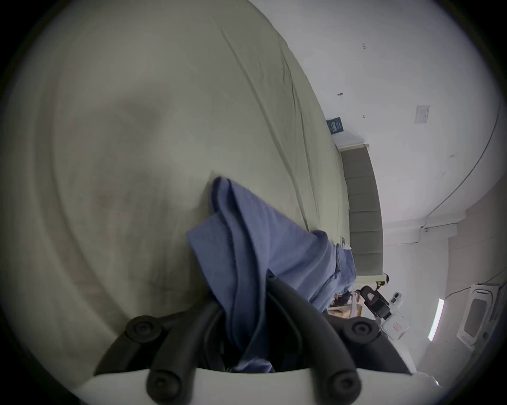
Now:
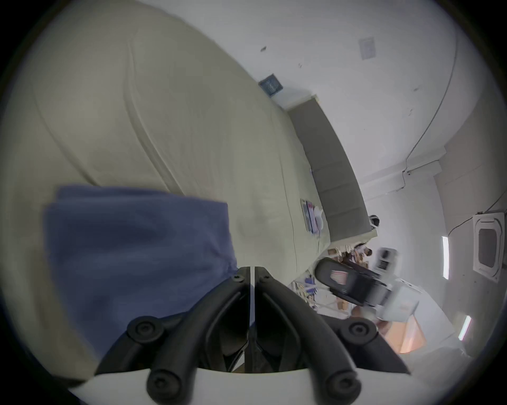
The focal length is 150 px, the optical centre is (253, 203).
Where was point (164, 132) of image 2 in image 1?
[313, 177]
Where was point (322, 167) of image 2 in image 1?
[359, 211]
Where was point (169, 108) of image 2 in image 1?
[311, 154]
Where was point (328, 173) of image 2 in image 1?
[362, 218]
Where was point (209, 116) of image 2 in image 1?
[320, 163]
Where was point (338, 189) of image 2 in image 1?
[366, 234]
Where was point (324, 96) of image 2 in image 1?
[374, 147]
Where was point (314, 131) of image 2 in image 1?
[359, 177]
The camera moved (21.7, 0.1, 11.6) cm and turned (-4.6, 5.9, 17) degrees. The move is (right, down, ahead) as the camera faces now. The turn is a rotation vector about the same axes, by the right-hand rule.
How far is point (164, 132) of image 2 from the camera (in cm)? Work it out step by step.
Same point in image 1: (313, 177)
Lens distortion: too large to triangulate
Estimated depth ≈ 19.7 cm
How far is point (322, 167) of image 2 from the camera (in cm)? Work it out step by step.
Same point in image 1: (359, 211)
Lens distortion: too large to triangulate
Estimated depth ≈ 95.2 cm
